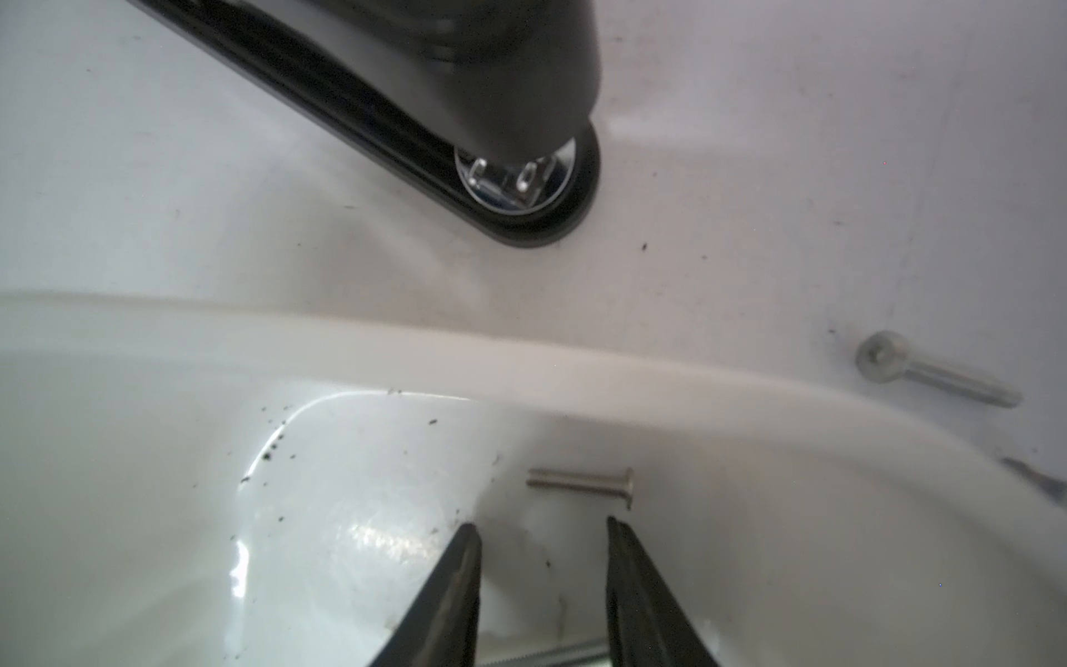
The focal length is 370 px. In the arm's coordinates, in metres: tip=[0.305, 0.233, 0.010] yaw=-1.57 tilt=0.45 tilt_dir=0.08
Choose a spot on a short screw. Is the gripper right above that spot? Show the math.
Short screw: pixel (581, 478)
Going straight down, the gripper lands at: (535, 540)
Gap right in the picture ≈ 0.011 m
Gap up in the picture ≈ 0.016 m
Picture right, in the arm's axes = (cos(yaw), sin(yaw)) = (cos(-1.57), sin(-1.57)) = (0.001, -1.000)
Picture up, in the arm's axes = (-sin(yaw), cos(yaw)) = (1.000, 0.001)
Move = gap right × picture right + gap up × picture up = 0.011 × (0.001, -1.000) + 0.016 × (1.000, 0.001) = (0.016, -0.011) m
New position = tip + move = (0.305, 0.233) + (0.016, -0.011) = (0.321, 0.222) m
Distance to move = √(0.016² + (-0.011)²) = 0.019 m
Lined up (within 0.02 m)? 0.019 < 0.02, so yes
